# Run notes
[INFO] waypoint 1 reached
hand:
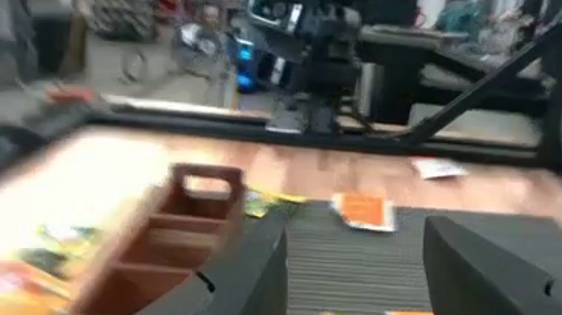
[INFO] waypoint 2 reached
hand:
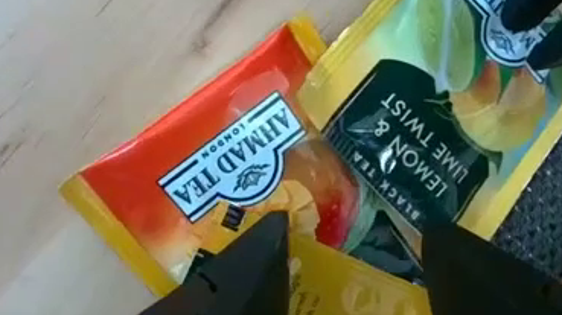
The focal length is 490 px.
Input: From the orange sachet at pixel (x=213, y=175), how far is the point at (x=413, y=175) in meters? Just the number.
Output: 0.047
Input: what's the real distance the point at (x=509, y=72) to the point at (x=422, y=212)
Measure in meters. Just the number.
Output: 0.044
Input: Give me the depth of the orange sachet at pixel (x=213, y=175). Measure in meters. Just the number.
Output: 0.108
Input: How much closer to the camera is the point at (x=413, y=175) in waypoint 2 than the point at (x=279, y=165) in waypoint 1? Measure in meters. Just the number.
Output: 0.411
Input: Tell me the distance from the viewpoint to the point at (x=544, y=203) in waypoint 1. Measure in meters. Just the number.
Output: 0.491
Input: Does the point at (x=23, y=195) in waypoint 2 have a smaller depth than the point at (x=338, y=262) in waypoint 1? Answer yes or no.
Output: yes
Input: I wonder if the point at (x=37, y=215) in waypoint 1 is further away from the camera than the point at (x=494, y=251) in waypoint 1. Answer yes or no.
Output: yes
